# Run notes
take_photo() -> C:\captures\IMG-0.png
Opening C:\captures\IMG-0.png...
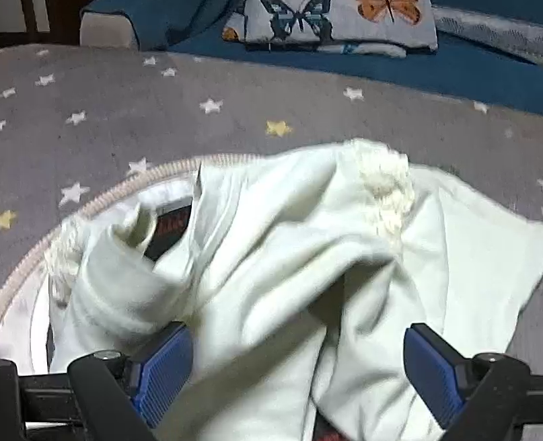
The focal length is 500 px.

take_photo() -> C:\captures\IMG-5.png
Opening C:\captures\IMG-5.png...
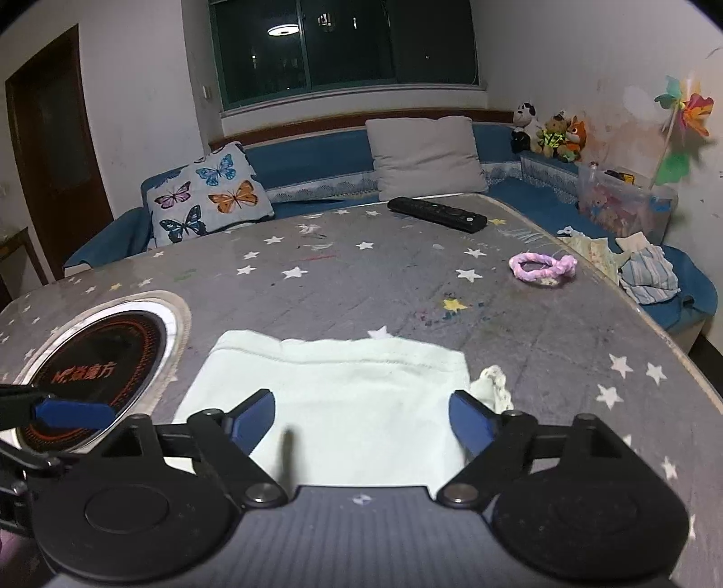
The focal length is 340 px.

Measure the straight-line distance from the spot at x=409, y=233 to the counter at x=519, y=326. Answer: around 0.228 m
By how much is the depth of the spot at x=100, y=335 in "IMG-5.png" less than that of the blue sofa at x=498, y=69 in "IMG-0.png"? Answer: 1.096 m
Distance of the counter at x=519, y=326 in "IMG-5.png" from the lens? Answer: around 0.263 m
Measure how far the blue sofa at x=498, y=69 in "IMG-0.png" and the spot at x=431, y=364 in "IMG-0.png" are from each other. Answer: around 1.574 m
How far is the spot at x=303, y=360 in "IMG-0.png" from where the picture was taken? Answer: around 0.233 m
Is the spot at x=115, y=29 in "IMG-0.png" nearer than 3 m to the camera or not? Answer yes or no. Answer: yes
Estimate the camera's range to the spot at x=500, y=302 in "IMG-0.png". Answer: around 0.277 m
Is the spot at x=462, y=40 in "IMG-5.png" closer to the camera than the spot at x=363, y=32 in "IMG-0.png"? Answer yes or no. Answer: no
